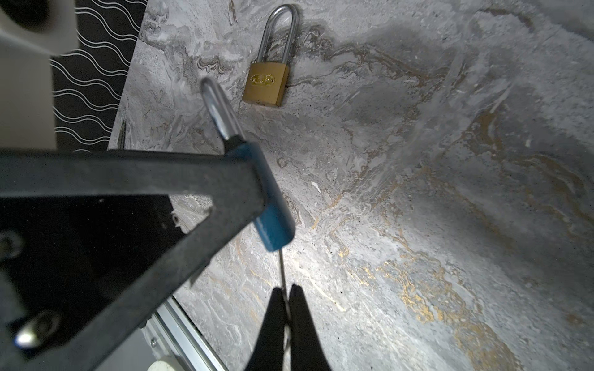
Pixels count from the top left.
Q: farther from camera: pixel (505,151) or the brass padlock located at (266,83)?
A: the brass padlock located at (266,83)
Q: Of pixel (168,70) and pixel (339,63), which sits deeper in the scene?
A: pixel (168,70)
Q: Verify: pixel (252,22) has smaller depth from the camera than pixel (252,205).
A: no
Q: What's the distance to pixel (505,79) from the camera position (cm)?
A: around 15.3 cm
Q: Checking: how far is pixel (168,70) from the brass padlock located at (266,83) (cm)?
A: around 25.4 cm
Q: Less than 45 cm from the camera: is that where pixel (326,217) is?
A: yes
